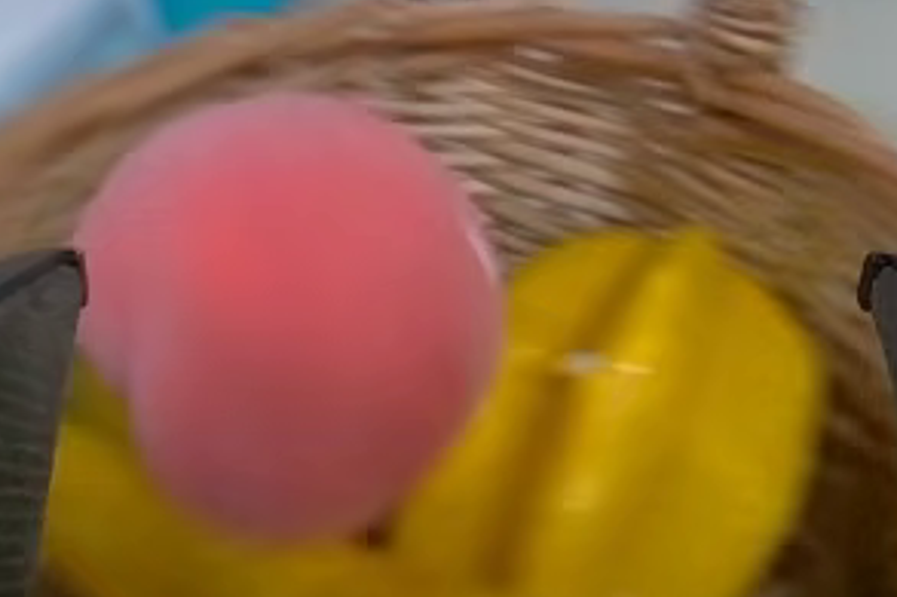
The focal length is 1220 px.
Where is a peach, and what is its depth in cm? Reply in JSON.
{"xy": [283, 313], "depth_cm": 17.1}
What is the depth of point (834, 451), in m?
0.217
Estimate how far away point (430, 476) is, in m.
0.196
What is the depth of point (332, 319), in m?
0.173
